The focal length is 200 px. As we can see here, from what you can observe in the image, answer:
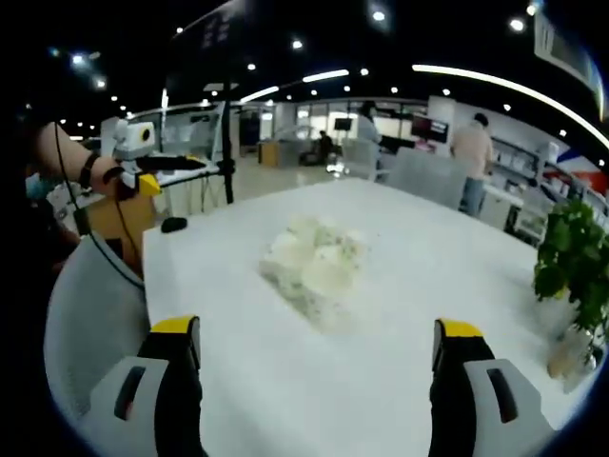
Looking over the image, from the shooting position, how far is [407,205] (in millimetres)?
862

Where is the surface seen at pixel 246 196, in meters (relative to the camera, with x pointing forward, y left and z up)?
(3.132, 1.099, 0.570)

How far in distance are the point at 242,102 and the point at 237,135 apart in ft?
3.681

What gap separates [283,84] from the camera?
14.690 feet

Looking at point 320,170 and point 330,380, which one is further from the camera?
point 320,170

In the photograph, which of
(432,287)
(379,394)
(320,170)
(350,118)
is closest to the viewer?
(379,394)

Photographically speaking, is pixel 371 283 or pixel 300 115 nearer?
pixel 371 283

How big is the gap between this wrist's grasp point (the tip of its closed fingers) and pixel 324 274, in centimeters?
15.7

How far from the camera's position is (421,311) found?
0.316 meters

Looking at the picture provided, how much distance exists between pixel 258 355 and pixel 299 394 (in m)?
0.081

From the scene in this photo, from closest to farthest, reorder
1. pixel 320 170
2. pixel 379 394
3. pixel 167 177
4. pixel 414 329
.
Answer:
1. pixel 379 394
2. pixel 414 329
3. pixel 167 177
4. pixel 320 170

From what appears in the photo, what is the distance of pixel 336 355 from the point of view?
0.804 ft

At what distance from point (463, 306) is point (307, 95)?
6.621 meters

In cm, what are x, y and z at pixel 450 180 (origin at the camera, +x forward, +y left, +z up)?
(85.2, -70.4, 26.5)

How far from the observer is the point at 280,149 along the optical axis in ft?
15.913

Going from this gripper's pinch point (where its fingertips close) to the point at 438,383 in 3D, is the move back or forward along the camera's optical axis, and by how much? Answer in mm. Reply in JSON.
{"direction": "back", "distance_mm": 75}

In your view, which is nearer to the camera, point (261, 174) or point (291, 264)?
point (291, 264)

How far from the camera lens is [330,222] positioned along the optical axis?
442 mm

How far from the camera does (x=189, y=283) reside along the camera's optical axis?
0.345 m

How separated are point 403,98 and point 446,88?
4.718 feet

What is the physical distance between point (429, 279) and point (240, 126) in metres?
6.383

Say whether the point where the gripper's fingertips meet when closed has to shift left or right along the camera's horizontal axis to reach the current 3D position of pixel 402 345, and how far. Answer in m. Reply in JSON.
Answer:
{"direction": "right", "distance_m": 0.124}

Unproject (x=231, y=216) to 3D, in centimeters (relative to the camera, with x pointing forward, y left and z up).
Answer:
(63.9, 27.8, 5.1)

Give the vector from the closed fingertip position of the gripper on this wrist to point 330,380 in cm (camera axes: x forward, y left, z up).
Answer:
(8.2, -1.0, -13.7)

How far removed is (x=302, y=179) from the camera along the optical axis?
4.228 metres

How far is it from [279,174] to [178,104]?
421.8cm

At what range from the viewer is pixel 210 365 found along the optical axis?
20.6 cm
